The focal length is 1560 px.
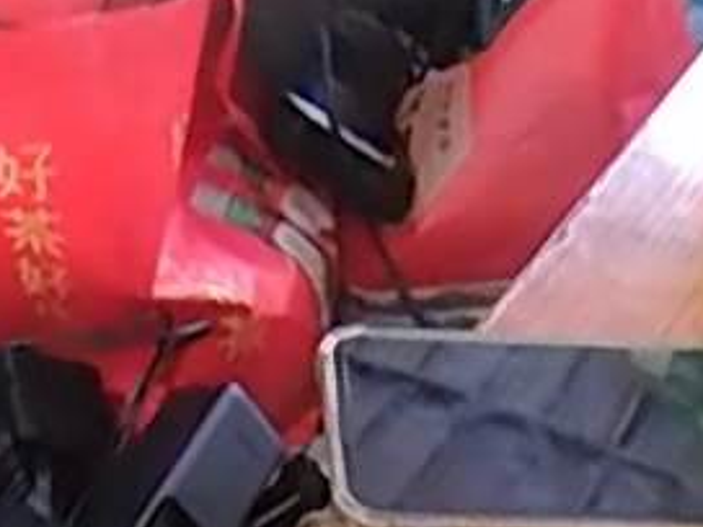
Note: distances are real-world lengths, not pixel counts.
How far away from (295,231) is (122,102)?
0.188m

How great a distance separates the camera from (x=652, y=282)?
477 mm

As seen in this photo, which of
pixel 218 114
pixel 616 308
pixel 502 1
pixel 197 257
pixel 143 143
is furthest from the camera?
pixel 502 1

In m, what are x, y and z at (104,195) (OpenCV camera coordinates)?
(-0.112, -0.031, 0.709)

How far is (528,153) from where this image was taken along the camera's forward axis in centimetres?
90.5

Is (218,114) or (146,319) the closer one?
(146,319)

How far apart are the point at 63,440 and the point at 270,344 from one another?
124mm

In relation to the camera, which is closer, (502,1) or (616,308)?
(616,308)

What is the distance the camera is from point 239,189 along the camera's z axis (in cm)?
87.4

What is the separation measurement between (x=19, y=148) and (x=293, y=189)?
0.766 feet

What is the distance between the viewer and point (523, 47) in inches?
36.64

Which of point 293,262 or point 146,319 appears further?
point 293,262

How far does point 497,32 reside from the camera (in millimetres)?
973

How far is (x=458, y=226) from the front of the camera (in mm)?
894

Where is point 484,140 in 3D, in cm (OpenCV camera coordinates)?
(7.8, -7.2, 93.1)

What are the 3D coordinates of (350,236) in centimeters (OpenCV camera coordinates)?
(-0.1, -1.5, 90.5)

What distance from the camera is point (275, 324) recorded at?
825 millimetres

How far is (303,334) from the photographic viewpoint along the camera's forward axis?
2.779 feet

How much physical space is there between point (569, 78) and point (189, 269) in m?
0.259

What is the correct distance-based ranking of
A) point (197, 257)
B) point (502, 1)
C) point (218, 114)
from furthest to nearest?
point (502, 1) > point (218, 114) > point (197, 257)

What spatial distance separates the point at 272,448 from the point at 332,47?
25.8 centimetres

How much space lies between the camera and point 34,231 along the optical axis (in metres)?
0.719

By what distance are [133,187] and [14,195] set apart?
0.174 ft
